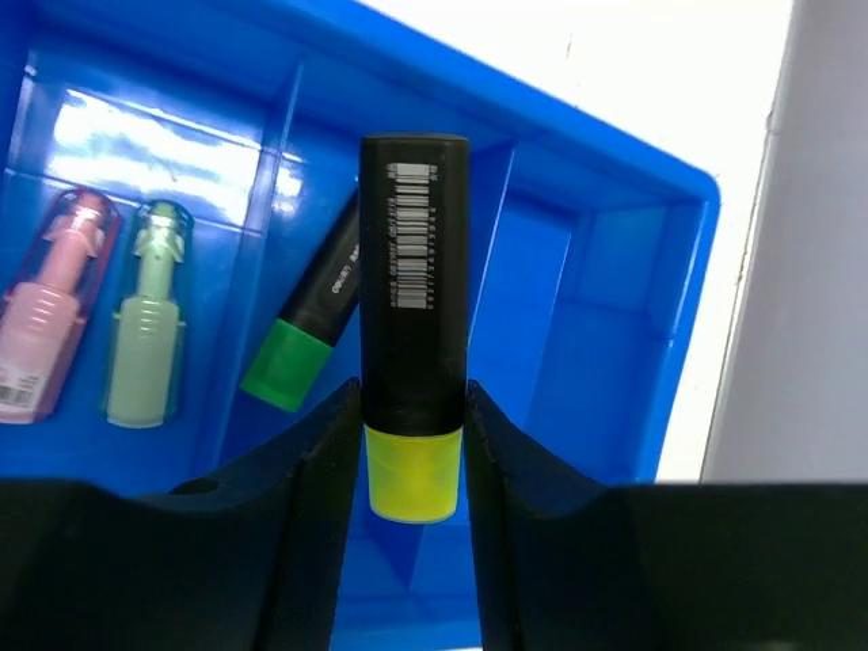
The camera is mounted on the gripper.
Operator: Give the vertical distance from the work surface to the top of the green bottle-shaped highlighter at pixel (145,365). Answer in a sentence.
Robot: Measured up from the work surface, the highest point of the green bottle-shaped highlighter at pixel (145,365) is at 2.0 cm.
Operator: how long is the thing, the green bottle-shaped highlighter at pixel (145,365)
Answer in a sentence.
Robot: In real life, the green bottle-shaped highlighter at pixel (145,365) is about 8.5 cm long.
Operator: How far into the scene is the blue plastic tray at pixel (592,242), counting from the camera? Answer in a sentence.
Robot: In this image, the depth of the blue plastic tray at pixel (592,242) is roughly 28.4 cm.
